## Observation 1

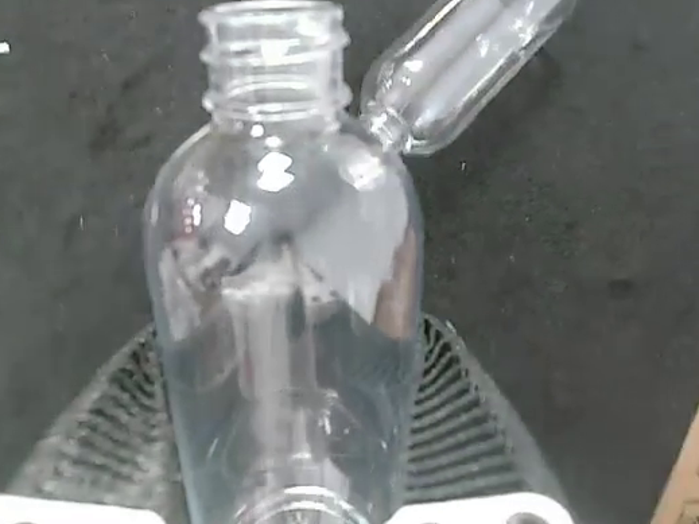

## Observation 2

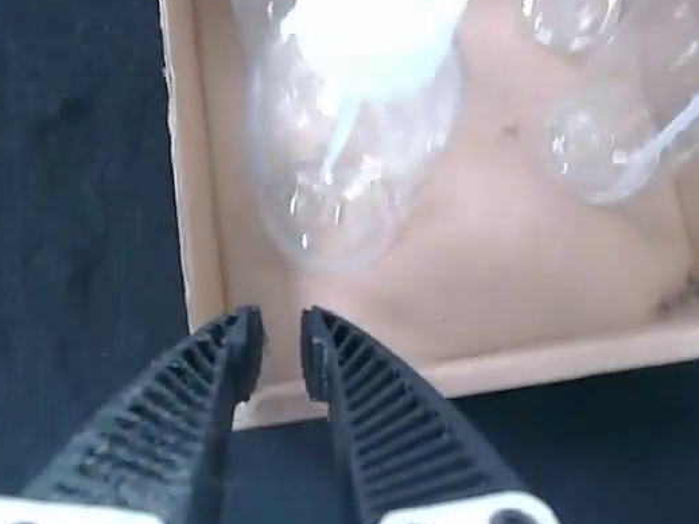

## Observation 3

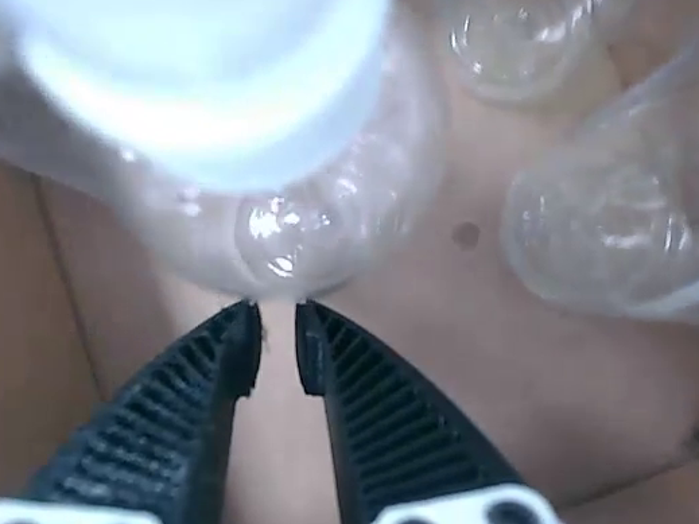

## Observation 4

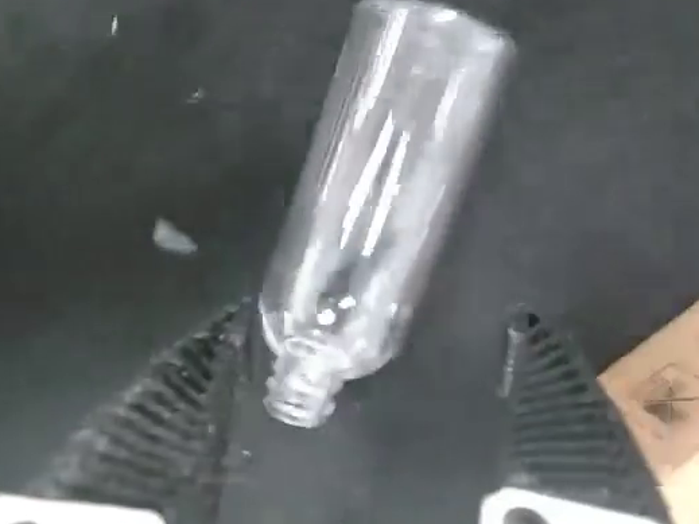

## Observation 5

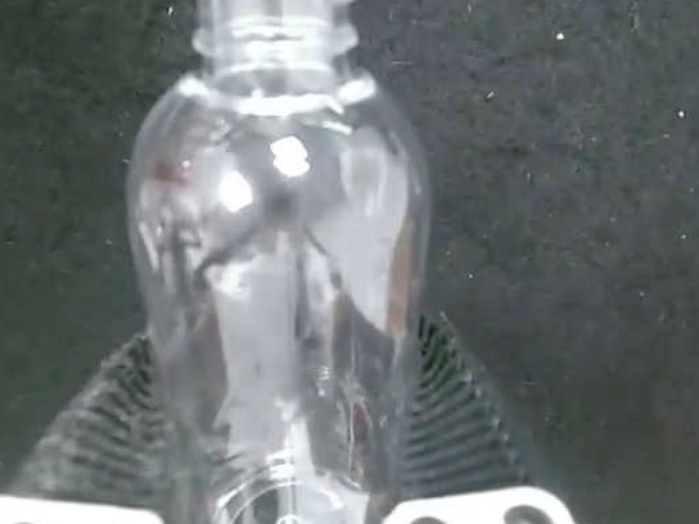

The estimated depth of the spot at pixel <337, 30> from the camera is 6.3 inches.
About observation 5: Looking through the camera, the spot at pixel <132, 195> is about 6.4 inches away.
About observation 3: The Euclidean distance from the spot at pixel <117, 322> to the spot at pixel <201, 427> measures 2.7 inches.
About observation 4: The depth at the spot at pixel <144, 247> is 7.1 inches.
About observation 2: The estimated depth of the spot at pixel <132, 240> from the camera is 7.4 inches.
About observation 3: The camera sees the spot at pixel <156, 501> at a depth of 3.2 inches.
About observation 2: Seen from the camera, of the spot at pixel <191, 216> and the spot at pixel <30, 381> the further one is the spot at pixel <30, 381>.
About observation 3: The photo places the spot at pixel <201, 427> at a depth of 3.7 inches.
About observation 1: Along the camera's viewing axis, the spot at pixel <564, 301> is 9.1 inches out.
